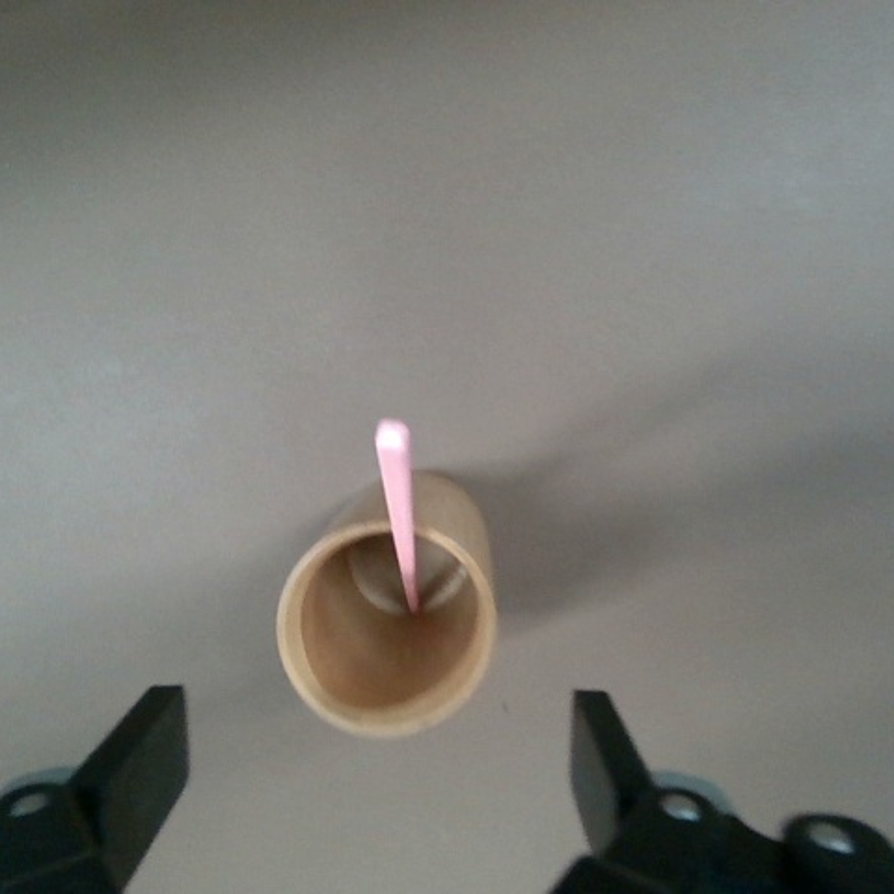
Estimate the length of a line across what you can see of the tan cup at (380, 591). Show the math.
True span ≈ 7.8 cm
Edge pixels: (324, 535), (475, 687)
Span in pixels = sqrt((475 - 324)^2 + (687 - 535)^2) = 214 px
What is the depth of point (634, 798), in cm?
11.4
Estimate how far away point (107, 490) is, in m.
0.395
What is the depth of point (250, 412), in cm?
38.5
